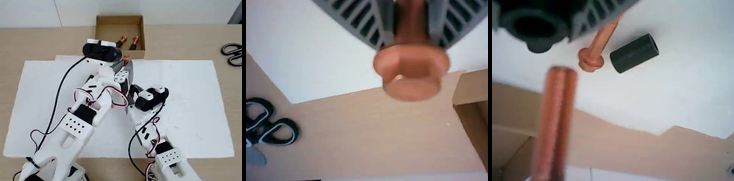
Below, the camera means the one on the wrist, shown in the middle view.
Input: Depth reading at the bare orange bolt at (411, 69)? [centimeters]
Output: 7.7
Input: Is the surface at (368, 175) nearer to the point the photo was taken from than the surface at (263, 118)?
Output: No
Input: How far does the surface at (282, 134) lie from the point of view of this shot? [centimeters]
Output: 32.2
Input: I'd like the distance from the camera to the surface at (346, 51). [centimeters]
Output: 26.4
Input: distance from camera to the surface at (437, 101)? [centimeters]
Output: 29.5
